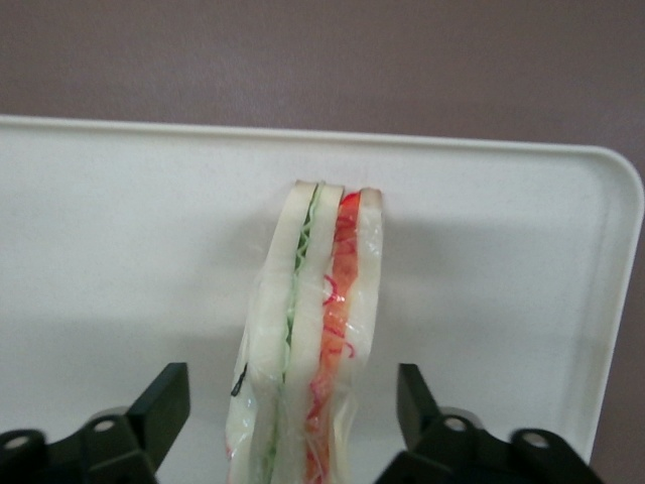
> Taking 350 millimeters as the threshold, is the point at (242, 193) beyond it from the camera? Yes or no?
No
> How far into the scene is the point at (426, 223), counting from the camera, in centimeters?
21.0 centimeters
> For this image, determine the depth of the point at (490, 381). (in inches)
9.1 inches
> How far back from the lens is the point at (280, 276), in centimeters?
17.1 centimeters
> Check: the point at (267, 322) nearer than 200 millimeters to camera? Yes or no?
Yes
